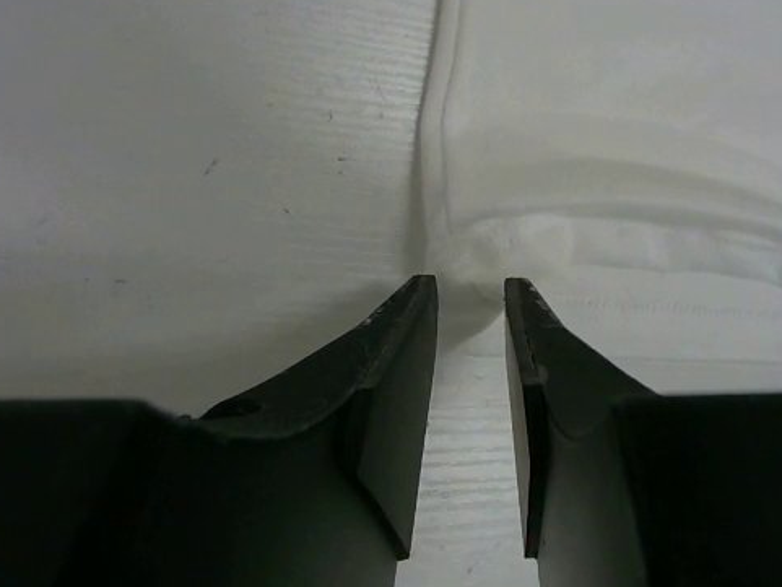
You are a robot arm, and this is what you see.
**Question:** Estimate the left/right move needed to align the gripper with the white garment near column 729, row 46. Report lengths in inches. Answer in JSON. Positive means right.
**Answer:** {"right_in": 3}

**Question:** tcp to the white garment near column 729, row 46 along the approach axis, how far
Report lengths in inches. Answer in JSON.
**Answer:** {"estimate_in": 3}

